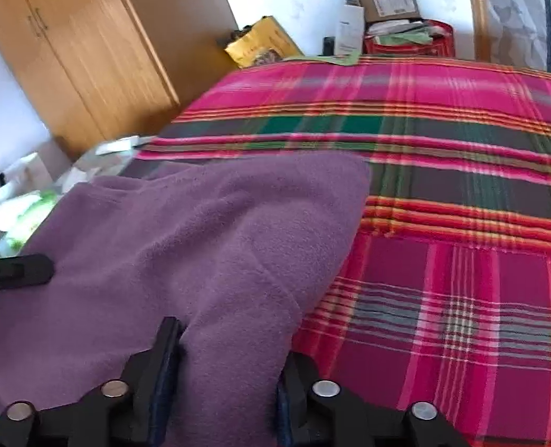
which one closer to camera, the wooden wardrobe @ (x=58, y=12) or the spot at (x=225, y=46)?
wooden wardrobe @ (x=58, y=12)
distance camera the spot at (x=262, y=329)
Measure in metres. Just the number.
0.09
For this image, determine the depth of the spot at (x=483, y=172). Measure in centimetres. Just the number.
17
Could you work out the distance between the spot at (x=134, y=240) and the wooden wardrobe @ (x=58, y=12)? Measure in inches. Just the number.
42
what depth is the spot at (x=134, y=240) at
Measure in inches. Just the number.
6
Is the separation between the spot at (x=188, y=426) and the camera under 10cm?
yes
